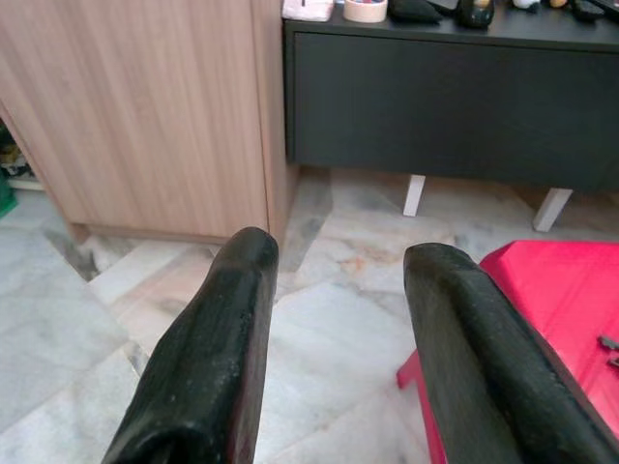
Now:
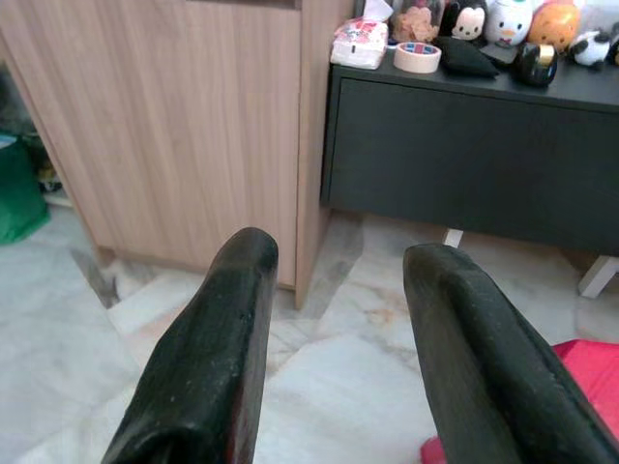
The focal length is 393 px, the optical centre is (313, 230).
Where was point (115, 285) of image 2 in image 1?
[93, 259]
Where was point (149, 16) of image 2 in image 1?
out of view
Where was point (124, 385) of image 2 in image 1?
[113, 348]
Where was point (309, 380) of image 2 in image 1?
[289, 326]
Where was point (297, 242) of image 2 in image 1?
[266, 197]
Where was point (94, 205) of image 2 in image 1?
[62, 179]
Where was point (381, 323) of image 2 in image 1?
[353, 270]
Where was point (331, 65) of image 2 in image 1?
[283, 20]
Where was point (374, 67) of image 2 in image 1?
[325, 19]
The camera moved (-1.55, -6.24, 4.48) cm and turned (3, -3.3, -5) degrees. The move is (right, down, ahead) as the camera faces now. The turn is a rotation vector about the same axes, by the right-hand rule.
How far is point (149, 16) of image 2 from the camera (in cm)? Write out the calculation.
Match in image 1: out of view, so can't triangulate
Depth: about 61.1 cm
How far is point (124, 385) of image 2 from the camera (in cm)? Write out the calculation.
Match in image 1: (113, 348)
Lens distortion: small
Without the rotation = (113, 348) rotated by (-3, 3.3, 5) degrees = (128, 350)
Disparity in y = 350 - 385 = -35 px
Pixels from centre = 350 - 230 = 120 px
Depth = (focal length * move down - pixels from centre * move ahead) / disparity = (393 * (-6.24) - 120 * 4.48) / (-35) = (-2452.32 - 537.6) / (-35) = -2989.92 / (-35) = 85.4 cm
